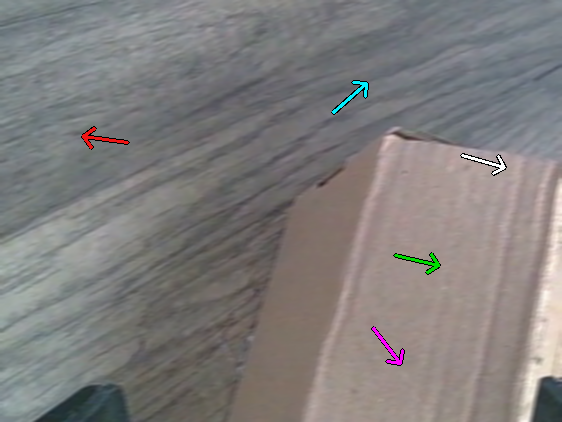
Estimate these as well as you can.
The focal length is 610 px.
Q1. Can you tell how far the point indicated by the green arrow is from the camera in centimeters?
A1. approximately 14.0 cm

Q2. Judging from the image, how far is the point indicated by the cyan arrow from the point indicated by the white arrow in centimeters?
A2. approximately 13.0 cm

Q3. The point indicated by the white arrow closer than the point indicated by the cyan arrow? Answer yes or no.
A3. yes

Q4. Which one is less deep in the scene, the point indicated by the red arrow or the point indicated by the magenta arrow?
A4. the point indicated by the magenta arrow

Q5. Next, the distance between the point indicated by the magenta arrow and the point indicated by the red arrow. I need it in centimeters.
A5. approximately 14.3 cm

